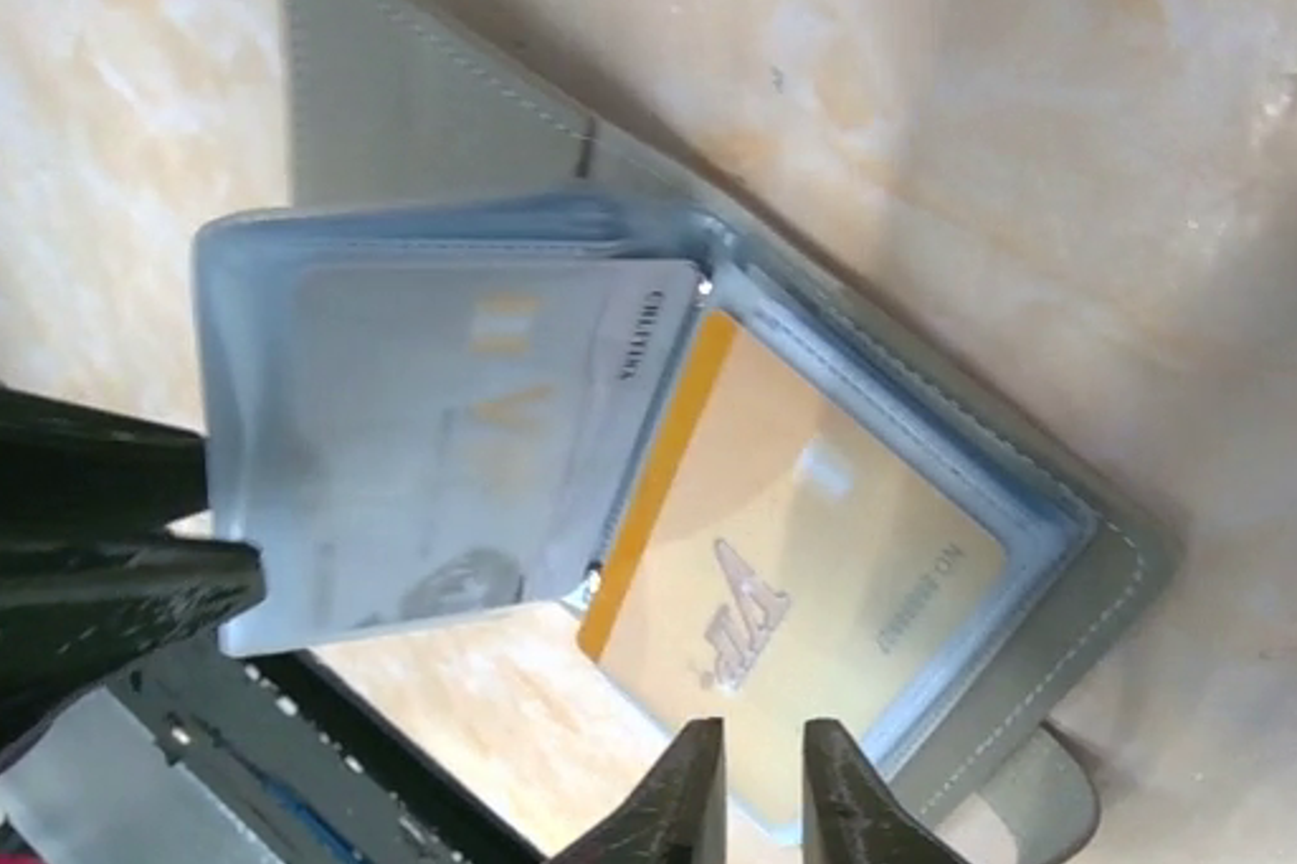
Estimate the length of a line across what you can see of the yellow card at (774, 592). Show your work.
Physical size ≈ 5.4 cm
Endpoints: (638, 478), (899, 696)
Size in the image = sqrt((899 - 638)^2 + (696 - 478)^2) = 340 px
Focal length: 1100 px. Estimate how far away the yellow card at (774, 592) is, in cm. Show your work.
Distance = focal length * physical size / size in the image = 1100 * 5.4 / 340 = 17.5 cm
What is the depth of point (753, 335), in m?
0.15
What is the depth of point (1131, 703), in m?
0.16
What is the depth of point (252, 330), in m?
0.13
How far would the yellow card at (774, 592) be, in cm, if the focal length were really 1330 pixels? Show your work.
Distance = focal length * physical size / size in the image = 1330 * 5.4 / 340 = 21.1 cm
